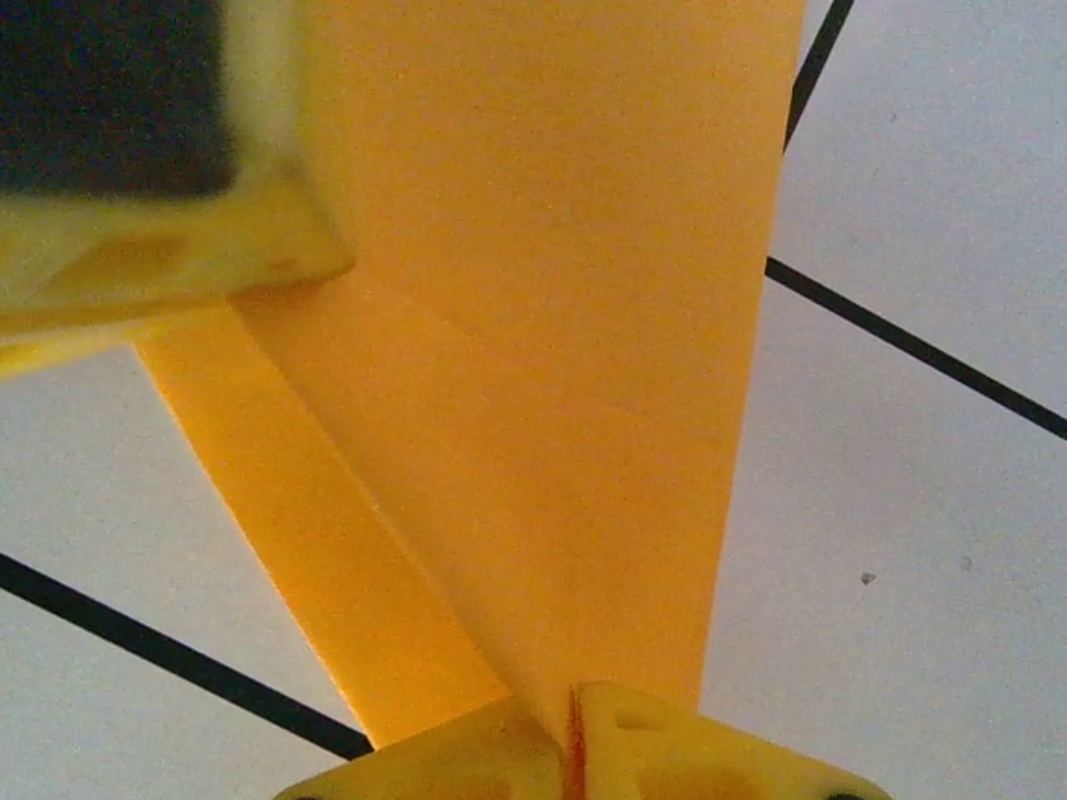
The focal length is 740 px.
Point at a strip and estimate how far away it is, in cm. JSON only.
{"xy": [260, 696], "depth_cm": 10.2}
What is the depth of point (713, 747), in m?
0.072
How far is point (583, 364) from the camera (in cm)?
11.6
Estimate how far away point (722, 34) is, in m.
0.138
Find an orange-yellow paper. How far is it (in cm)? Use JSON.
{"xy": [548, 175], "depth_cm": 12.2}
